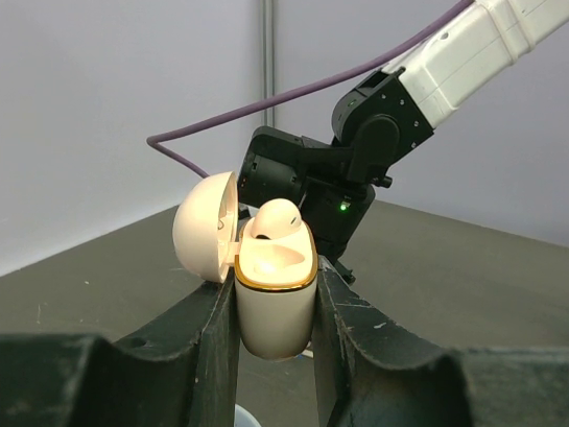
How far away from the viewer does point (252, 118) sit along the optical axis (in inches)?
40.16

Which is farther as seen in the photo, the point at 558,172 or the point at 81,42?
the point at 558,172

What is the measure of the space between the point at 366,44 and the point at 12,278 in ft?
2.544

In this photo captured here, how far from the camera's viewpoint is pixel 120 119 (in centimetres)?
73.3

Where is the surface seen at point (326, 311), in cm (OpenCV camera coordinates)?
(1.0, 2.3, 9.7)

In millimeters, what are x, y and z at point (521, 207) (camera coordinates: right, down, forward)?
(447, -12, 776)

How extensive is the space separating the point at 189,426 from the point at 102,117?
739mm

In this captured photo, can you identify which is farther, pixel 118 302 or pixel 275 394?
pixel 118 302

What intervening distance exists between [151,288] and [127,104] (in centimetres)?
36.1

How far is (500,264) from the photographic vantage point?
0.641m

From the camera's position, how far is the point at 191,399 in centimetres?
6.1

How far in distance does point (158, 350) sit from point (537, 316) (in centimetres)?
58.0

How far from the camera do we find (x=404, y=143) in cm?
32.5

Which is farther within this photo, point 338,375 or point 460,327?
point 460,327

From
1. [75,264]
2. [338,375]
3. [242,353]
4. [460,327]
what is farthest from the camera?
[75,264]

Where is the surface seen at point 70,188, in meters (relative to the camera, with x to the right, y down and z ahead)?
(-0.369, -0.043, 0.689)

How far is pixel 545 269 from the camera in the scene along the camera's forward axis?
62.6 centimetres

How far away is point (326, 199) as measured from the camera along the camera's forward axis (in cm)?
35.7

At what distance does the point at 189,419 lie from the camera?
2.37 inches

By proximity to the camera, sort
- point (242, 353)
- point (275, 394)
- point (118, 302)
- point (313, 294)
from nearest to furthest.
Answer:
point (313, 294) → point (275, 394) → point (242, 353) → point (118, 302)

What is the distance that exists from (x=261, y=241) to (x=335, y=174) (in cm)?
24.1

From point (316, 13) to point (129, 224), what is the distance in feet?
1.969

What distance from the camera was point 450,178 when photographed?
837mm
